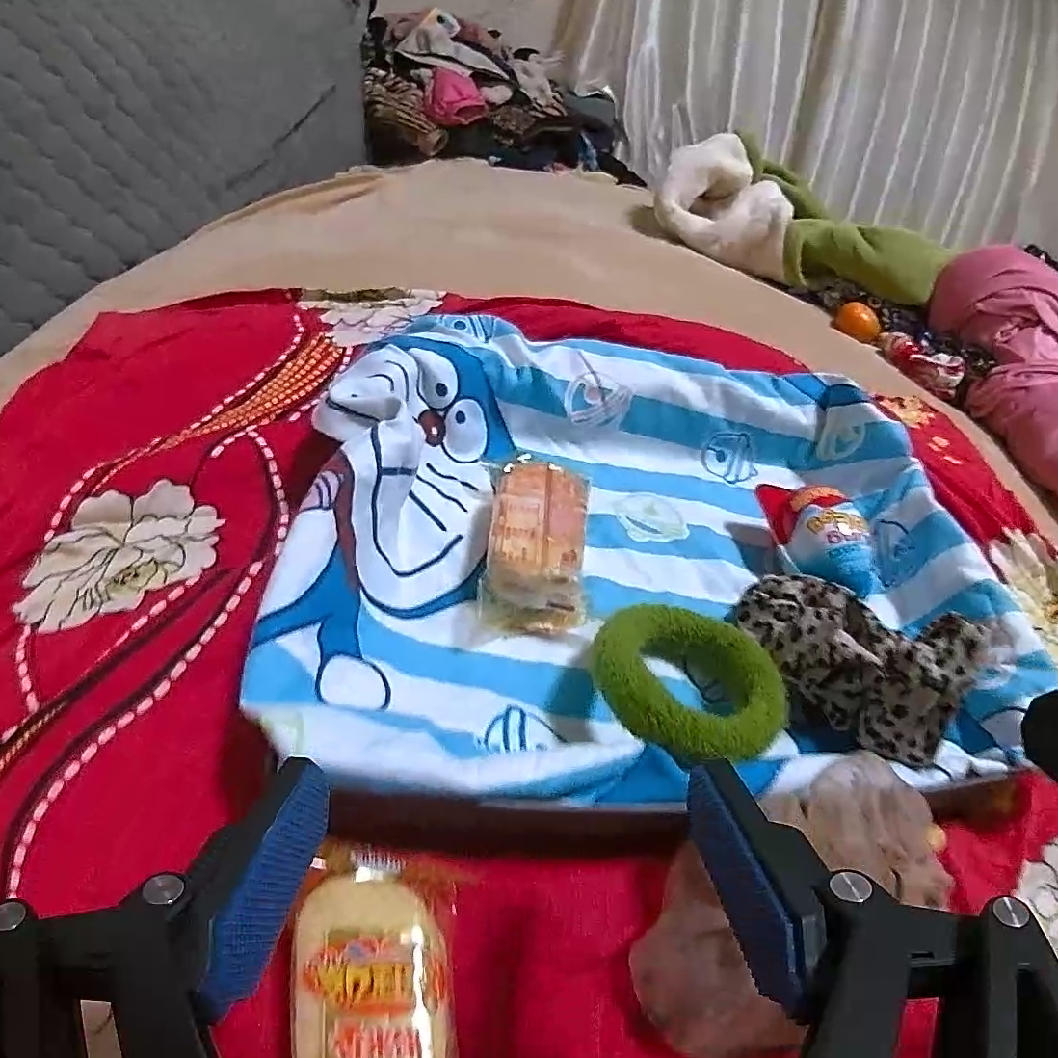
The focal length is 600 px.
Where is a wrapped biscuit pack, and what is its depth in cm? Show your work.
Location: (535, 547)
Edge pixels: (486, 544), (584, 550)
Size in pixels = √((584 − 486)² + (550 − 544)²) = 98 px
Physical size ≈ 3.8 cm
Depth = focal length × physical size / size in pixels = 600 × 3.8 / 98 = 23.3 cm
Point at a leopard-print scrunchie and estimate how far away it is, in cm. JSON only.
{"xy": [860, 673], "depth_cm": 19.5}
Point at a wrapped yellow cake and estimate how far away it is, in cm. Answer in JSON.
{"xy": [369, 1010], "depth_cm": 11.6}
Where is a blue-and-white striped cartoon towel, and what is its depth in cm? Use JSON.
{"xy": [620, 412], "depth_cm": 30.9}
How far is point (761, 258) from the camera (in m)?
0.735
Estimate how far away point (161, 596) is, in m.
0.210
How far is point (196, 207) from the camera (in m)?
0.656
